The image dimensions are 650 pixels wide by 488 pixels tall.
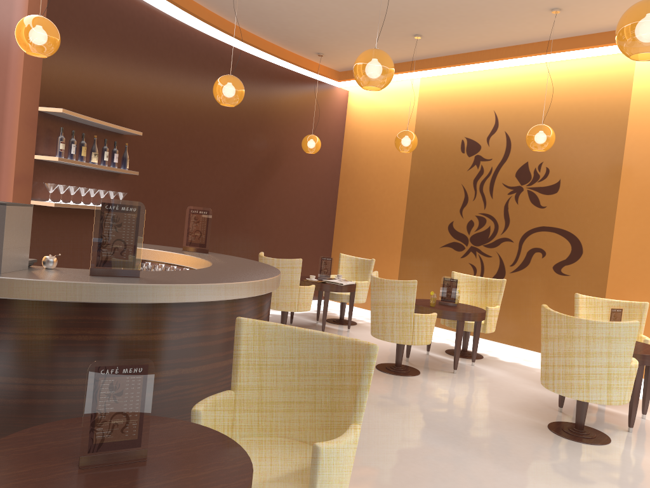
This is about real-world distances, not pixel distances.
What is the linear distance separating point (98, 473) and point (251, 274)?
218 cm

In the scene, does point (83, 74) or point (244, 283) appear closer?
point (244, 283)

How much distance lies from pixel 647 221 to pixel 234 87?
486 centimetres

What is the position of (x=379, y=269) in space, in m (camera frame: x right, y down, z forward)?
(0.90, 0.41, 9.21)

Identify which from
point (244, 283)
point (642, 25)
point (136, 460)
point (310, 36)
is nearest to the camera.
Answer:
point (136, 460)

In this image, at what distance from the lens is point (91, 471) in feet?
5.70

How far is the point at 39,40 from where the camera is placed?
13.2 ft

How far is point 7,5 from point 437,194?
5.93 metres

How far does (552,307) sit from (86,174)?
579cm

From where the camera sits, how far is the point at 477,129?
806 cm

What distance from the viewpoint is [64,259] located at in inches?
228

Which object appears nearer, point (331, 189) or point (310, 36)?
point (310, 36)

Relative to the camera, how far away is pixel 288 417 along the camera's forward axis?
2.72 meters

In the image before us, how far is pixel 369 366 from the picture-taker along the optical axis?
2.40 meters

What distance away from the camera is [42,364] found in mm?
2738

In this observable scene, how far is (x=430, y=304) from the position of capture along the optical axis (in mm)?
6454

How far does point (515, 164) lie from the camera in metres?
7.64

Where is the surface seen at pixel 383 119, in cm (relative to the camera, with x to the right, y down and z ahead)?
(96, -206, 930)

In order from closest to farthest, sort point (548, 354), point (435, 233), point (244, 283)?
point (244, 283), point (548, 354), point (435, 233)

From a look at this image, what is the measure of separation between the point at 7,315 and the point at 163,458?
1321 mm

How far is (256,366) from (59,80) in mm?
4133

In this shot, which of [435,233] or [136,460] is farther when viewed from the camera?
[435,233]

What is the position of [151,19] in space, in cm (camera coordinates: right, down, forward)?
(-204, -264, 662)
